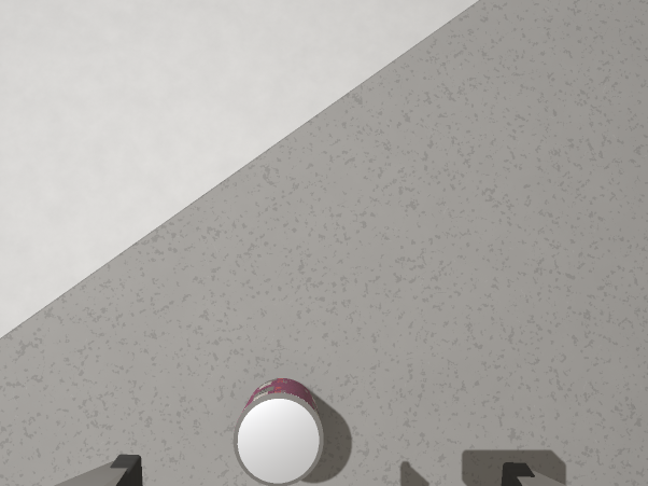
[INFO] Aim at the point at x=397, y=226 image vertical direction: up
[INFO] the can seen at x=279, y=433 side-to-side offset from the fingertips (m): 0.035 to the left
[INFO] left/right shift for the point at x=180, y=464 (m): 0.144 to the left
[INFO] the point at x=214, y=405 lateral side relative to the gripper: left
